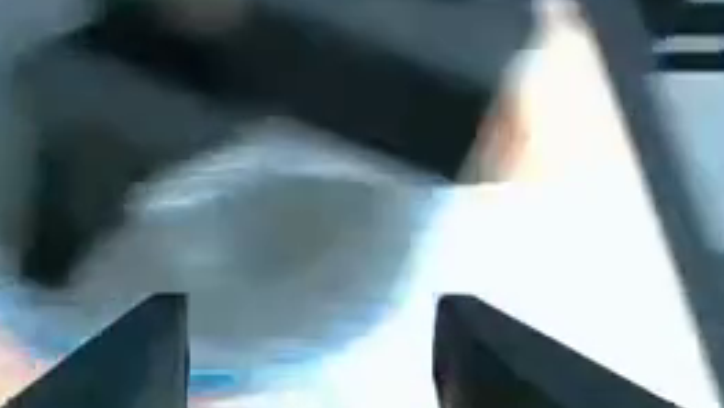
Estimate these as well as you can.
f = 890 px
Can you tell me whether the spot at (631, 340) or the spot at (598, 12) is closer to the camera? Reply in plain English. Of the spot at (598, 12) and the spot at (631, 340), the one nearer the lens is the spot at (631, 340).
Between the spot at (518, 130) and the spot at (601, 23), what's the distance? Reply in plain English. The direct distance between the spot at (518, 130) and the spot at (601, 23) works out to 2.6 in.
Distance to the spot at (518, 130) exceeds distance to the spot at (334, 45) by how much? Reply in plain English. Relative to the spot at (334, 45), the spot at (518, 130) is further back by 7.7 in.
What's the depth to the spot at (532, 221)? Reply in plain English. The range from the camera to the spot at (532, 221) is 11.4 in.
